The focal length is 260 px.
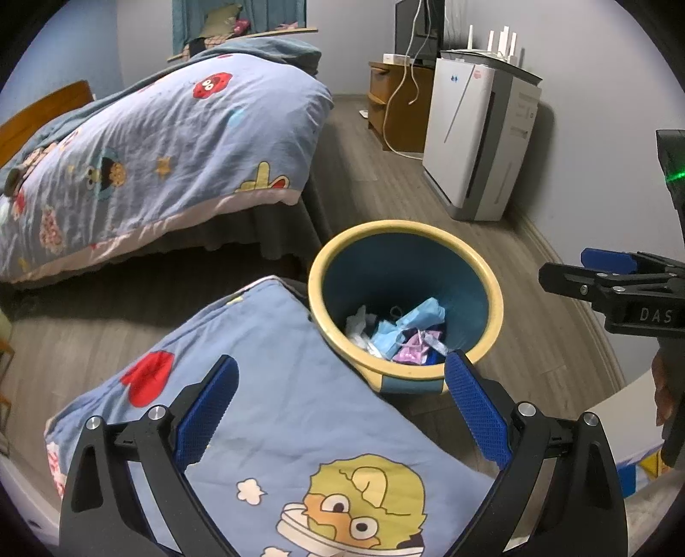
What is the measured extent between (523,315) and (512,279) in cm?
13.8

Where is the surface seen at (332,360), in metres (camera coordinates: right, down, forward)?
(-0.011, 0.086, 0.288)

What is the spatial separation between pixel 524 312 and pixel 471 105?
0.64 metres

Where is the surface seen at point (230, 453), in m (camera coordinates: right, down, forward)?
(-0.118, 0.178, 0.216)

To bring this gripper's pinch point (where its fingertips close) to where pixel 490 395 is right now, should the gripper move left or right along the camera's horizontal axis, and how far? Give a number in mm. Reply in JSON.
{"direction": "right", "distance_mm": 51}

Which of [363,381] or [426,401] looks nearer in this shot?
[363,381]

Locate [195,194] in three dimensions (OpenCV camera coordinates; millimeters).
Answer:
(-234, -141, 356)

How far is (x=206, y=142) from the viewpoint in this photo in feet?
1.12

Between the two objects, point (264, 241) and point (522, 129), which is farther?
point (522, 129)

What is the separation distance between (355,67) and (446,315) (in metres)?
2.87

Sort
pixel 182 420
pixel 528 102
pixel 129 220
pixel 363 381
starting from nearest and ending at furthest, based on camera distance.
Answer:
pixel 182 420 < pixel 363 381 < pixel 129 220 < pixel 528 102

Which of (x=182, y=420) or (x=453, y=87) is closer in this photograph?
(x=182, y=420)

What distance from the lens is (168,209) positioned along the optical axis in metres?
0.39

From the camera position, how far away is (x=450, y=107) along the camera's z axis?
2.390 feet

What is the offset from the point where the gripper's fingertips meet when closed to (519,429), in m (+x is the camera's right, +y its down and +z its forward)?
(0.054, 0.010, -0.073)

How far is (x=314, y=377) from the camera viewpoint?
10.86 inches

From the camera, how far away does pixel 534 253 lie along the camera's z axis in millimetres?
769

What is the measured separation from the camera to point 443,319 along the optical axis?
0.44m

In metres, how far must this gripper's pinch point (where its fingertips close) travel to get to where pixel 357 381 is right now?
0.16

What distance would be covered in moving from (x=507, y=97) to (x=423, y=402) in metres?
0.86

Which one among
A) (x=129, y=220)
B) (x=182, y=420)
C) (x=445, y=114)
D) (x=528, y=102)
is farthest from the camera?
(x=445, y=114)

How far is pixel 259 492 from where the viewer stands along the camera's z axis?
0.627ft

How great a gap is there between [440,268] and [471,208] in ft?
1.86

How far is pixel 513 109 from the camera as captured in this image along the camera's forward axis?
547mm

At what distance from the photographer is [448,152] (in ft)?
2.72

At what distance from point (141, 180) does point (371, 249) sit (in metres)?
0.47

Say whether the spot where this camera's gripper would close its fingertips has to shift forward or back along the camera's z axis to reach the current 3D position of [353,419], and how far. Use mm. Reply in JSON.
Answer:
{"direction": "forward", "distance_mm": 114}
